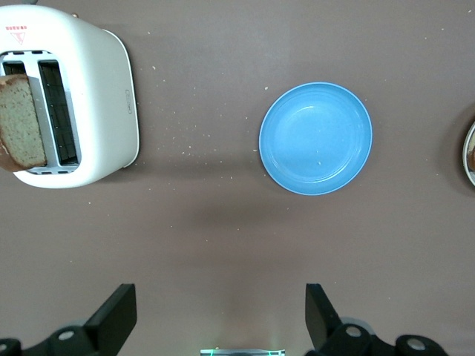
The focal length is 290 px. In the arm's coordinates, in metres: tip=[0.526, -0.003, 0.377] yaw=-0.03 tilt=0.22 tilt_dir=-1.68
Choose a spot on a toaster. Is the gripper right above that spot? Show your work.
Toaster: pixel (97, 97)
Going straight down, the gripper lands at: (237, 152)
Offset right in the picture: about -0.175 m
Offset up in the picture: about 0.105 m
Picture right, in the arm's axes = (cos(yaw), sin(yaw)) = (cos(-0.03), sin(-0.03)) = (1.000, -0.030)
Picture up, in the arm's axes = (-sin(yaw), cos(yaw)) = (0.030, 1.000)
Move = offset right * picture right + offset up * picture up = -0.175 * (1.000, -0.030) + 0.105 * (0.030, 1.000) = (-0.172, 0.110) m
New position = tip + move = (0.526, -0.003) + (-0.172, 0.110) = (0.354, 0.107) m
Length of the move = sqrt((-0.172)^2 + 0.110^2) = 0.204 m
Lined up (within 0.02 m)? 0.204 >= 0.02, so no
